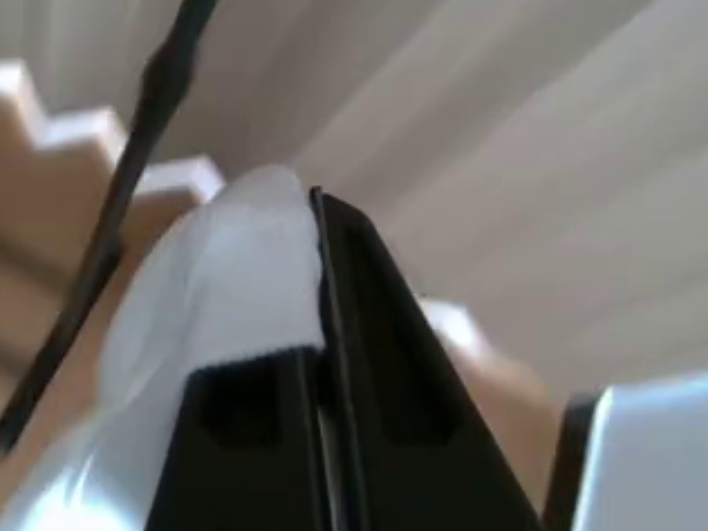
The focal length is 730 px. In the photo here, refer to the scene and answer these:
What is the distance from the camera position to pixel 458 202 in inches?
44.47

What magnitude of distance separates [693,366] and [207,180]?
2.944ft

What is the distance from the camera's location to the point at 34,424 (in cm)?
112.1

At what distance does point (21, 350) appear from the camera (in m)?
1.144

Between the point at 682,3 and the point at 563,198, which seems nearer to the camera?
the point at 682,3

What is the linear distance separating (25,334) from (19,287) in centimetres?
8.3

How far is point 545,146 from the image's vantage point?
97.2cm

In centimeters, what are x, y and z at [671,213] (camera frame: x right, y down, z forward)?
(40.9, -6.8, 100.9)

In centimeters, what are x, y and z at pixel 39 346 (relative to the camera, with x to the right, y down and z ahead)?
(-53.0, 13.7, 115.9)

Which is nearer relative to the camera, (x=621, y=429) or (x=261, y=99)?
(x=261, y=99)

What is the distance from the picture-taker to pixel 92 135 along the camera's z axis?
1312mm

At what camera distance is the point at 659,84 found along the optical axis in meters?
0.831

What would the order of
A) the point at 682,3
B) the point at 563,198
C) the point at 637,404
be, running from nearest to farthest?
the point at 682,3 < the point at 563,198 < the point at 637,404

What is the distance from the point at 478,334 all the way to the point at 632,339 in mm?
280

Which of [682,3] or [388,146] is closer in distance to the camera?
[682,3]

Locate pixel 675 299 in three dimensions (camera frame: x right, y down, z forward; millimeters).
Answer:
(480, 50, 1171)

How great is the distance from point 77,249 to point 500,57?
2.584 ft

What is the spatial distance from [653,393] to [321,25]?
90.0 centimetres

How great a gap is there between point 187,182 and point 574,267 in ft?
2.237

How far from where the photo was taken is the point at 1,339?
1132 mm

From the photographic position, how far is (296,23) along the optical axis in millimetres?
913

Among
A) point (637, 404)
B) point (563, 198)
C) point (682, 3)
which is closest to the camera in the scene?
point (682, 3)

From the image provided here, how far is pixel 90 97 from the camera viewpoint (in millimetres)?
1193
